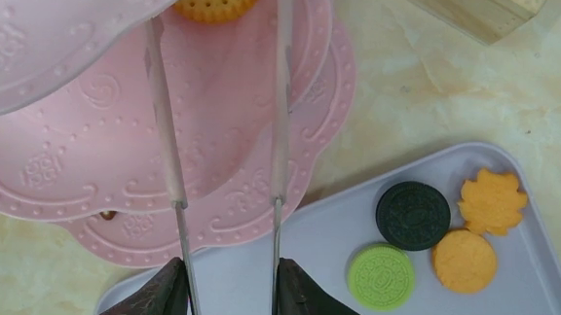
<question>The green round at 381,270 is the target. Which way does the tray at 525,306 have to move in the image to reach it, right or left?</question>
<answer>Left.</answer>
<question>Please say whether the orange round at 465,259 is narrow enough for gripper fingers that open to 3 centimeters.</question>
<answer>No.</answer>
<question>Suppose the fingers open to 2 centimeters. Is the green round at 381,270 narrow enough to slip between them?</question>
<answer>No.</answer>
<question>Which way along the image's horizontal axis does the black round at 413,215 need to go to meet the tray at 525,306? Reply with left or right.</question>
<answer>Right.</answer>
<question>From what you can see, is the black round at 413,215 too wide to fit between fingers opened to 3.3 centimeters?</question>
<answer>Yes.</answer>
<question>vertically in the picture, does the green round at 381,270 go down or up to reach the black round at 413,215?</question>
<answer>Up.</answer>
